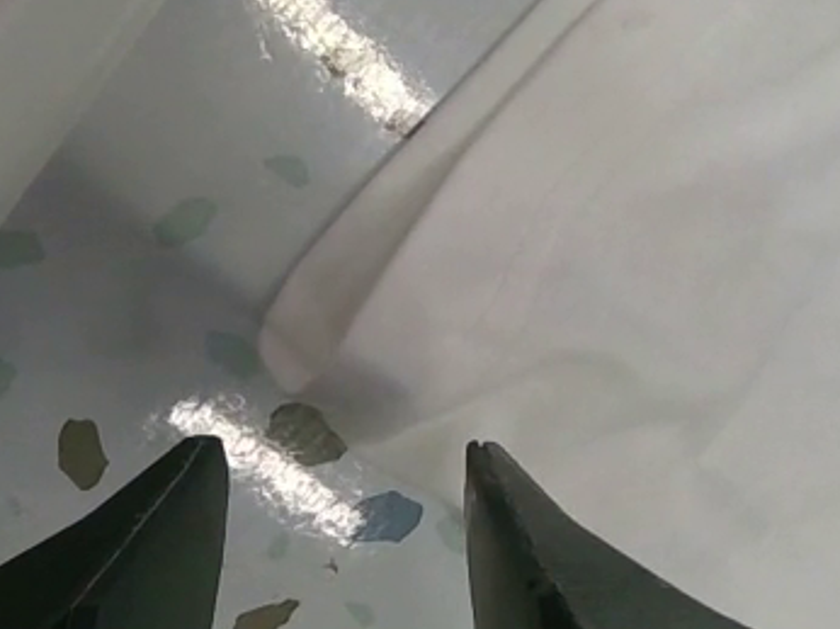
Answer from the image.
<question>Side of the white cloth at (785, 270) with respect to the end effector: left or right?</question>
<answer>right</answer>
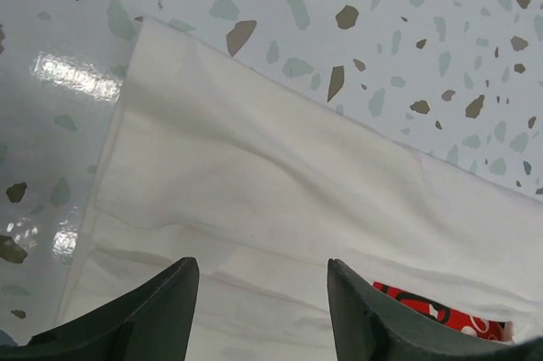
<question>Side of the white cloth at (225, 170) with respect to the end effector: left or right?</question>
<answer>left</answer>
